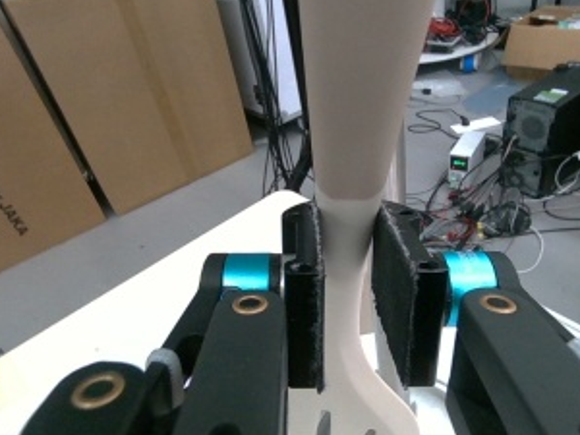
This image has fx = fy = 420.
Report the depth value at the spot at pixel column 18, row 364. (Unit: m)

The depth is 0.475 meters.

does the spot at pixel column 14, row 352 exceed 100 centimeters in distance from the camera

Nope.

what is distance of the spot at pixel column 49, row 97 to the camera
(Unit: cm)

That's 163.1 centimeters.

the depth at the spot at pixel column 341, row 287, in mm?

About 112 millimeters from the camera.

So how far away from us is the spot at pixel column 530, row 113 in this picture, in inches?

The camera is 53.5 inches from the spot at pixel column 530, row 113.

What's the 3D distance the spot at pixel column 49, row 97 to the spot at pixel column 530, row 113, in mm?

About 1739 millimeters apart.

